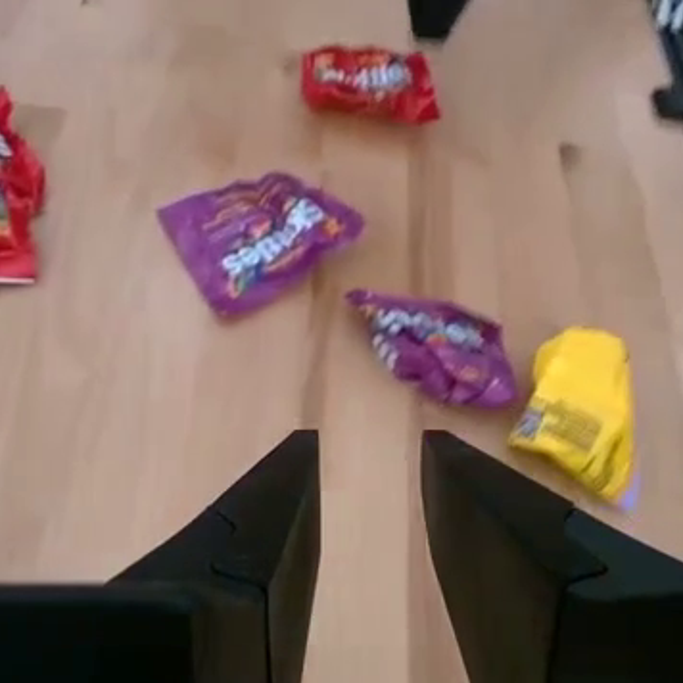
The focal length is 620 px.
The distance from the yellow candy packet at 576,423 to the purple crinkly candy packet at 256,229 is 17.0 cm.
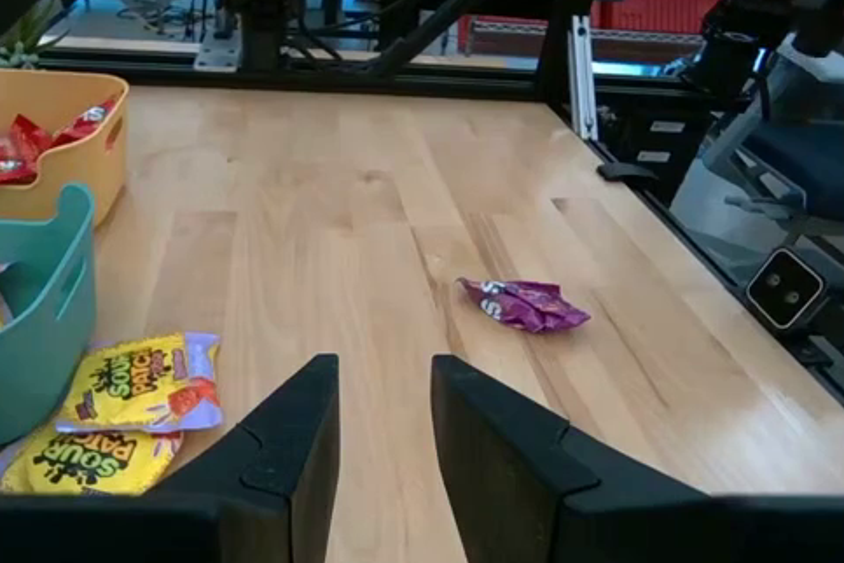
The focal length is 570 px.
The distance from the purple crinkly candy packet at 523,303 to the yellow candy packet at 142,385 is 23.9 cm.
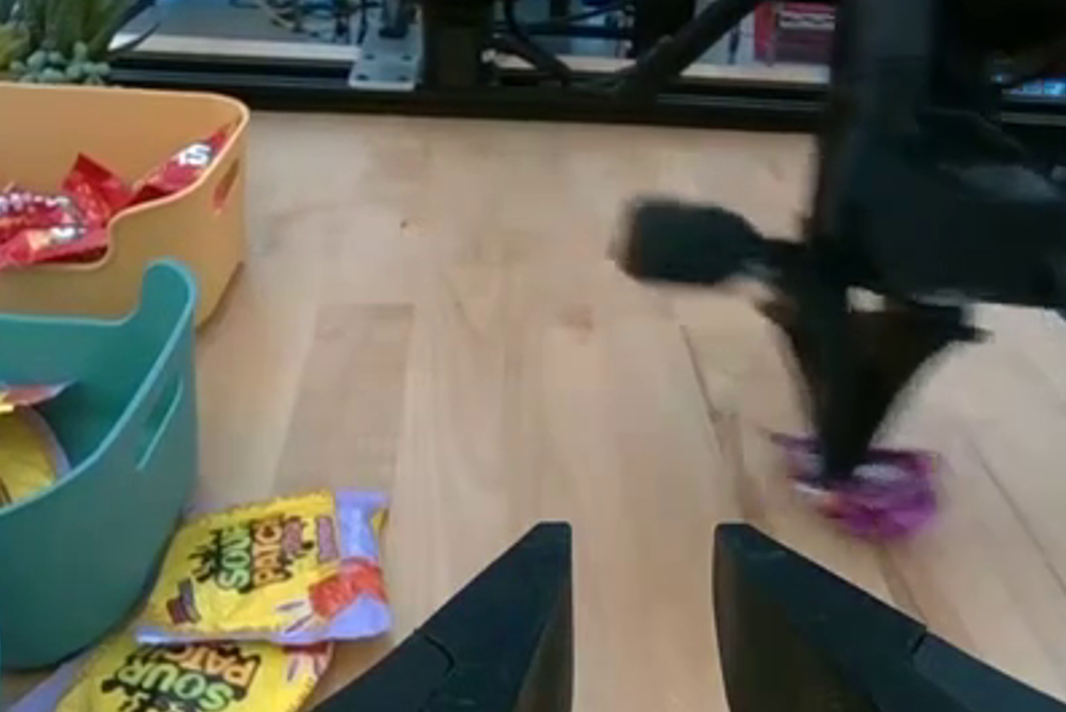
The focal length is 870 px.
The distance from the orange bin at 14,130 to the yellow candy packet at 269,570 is 32.8 cm.
